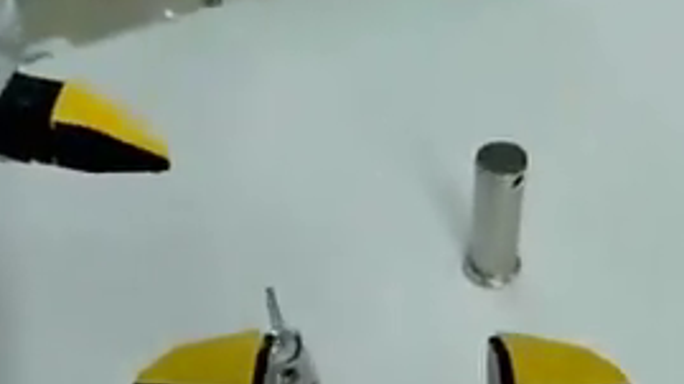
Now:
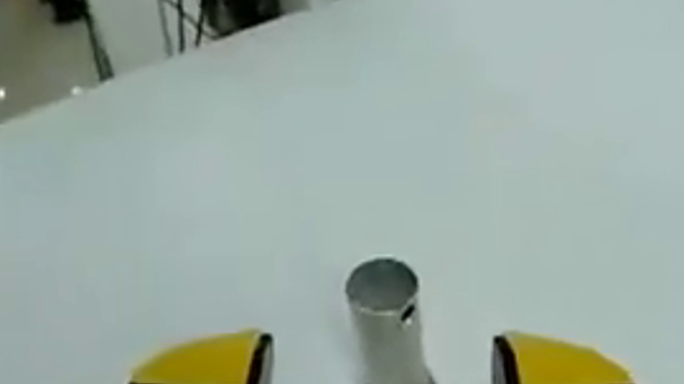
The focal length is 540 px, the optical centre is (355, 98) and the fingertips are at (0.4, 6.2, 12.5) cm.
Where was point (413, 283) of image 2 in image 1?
[523, 161]
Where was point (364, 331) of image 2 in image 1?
[479, 192]
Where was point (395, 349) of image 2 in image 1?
[499, 214]
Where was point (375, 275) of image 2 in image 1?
[498, 151]
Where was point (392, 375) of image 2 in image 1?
[492, 240]
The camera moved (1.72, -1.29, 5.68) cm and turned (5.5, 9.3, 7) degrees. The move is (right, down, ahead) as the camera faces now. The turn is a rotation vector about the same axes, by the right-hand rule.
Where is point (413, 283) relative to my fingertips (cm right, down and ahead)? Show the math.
Match in image 1: (523, 161)
Lens distortion: too large to triangulate
Estimated depth ≈ 13.5 cm
Right of the camera ≈ 1.5 cm
Down from the camera ≈ 4.9 cm
Offset = (right, down, depth) - fingertips = (1.5, 4.9, 13.5) - (0.4, 6.2, 12.5) = (1.1, -1.3, 1.0) cm
Is that point where the fingertips would close? maybe
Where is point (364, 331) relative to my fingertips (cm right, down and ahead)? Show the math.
Match in image 1: (479, 192)
Lens distortion: too large to triangulate
Estimated depth ≈ 13.3 cm
Right of the camera ≈ 0.3 cm
Down from the camera ≈ 6.2 cm
Offset = (right, down, depth) - fingertips = (0.3, 6.2, 13.3) - (0.4, 6.2, 12.5) = (-0.1, 0.0, 0.8) cm
Is that point where the fingertips would close? maybe
